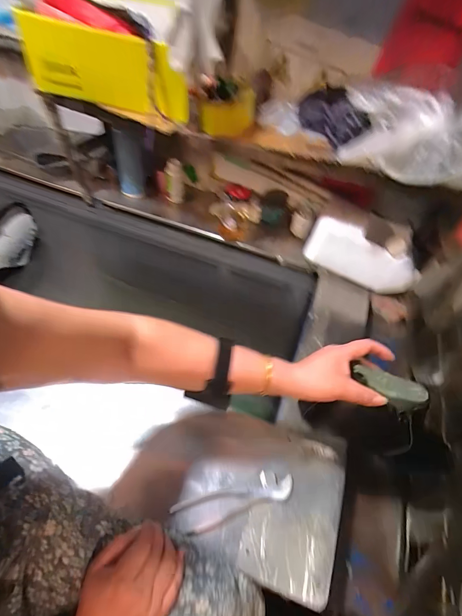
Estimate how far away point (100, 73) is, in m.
0.567
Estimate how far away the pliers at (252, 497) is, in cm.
47.6
